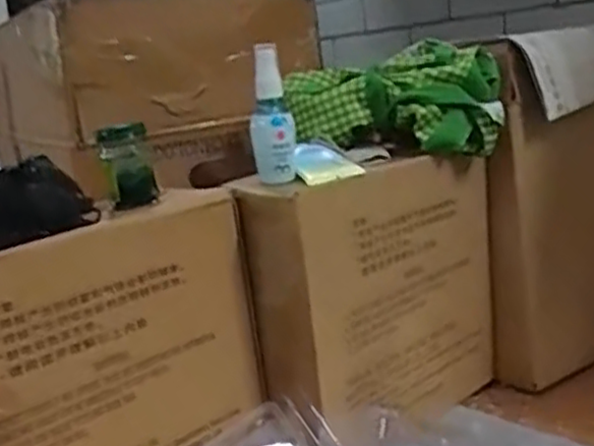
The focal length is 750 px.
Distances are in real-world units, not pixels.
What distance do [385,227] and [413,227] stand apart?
4.1 cm

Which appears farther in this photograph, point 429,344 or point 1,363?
point 429,344

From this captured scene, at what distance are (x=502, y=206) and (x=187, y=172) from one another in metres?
0.351

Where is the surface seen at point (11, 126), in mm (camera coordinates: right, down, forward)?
(-402, -135, 1058)

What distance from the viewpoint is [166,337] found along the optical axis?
605mm

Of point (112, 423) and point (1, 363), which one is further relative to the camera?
point (112, 423)

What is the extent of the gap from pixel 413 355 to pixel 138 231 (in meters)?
0.310

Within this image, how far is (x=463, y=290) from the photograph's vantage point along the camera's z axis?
784 mm

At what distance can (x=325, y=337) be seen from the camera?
644 mm

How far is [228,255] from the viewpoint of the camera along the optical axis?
2.078 feet

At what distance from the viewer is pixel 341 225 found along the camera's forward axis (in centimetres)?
64.2

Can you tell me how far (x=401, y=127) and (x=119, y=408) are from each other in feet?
1.257

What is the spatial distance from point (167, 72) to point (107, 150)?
28.0 cm

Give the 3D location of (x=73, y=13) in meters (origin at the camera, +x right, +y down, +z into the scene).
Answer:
(-0.228, -0.214, 0.768)

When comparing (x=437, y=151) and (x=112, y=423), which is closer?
(x=112, y=423)

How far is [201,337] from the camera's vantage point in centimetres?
62.7

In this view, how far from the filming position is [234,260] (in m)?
0.639

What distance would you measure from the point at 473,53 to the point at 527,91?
2.89 inches

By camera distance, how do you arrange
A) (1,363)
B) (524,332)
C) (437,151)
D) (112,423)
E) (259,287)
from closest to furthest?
(1,363)
(112,423)
(259,287)
(437,151)
(524,332)

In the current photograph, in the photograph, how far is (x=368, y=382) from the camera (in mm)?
692

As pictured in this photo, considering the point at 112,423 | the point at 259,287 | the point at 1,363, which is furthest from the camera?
the point at 259,287

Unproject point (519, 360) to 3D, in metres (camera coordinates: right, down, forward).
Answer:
(0.248, 0.154, 0.830)

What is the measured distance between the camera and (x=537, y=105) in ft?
2.536
